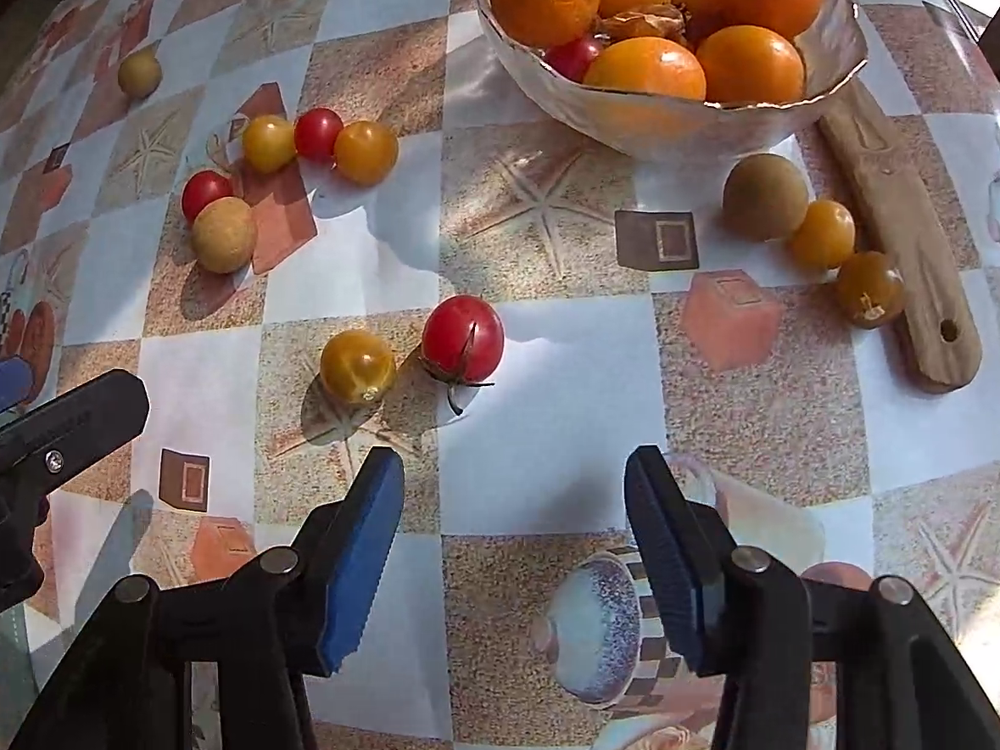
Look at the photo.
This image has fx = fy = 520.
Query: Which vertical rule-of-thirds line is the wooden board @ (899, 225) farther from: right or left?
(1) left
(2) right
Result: 1
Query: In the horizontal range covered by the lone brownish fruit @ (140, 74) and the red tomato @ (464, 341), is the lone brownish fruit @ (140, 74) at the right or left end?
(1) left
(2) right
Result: 1
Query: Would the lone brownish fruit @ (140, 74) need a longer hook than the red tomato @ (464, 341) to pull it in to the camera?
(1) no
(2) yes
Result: 2
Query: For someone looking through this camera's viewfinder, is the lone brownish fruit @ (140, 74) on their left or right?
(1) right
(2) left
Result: 2
